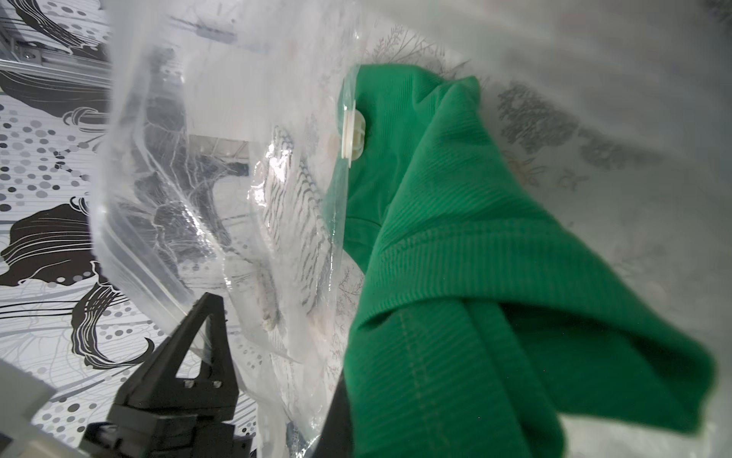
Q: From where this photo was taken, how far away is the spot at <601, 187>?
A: It's 12.3 centimeters away.
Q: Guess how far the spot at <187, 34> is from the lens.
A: 50.1 centimeters, roughly.
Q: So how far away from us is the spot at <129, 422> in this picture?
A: Close to 15.5 centimeters.
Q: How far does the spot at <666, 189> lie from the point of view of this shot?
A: I'd say 10.7 centimeters.
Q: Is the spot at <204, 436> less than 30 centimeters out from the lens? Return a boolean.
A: true
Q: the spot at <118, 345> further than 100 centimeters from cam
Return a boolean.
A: false
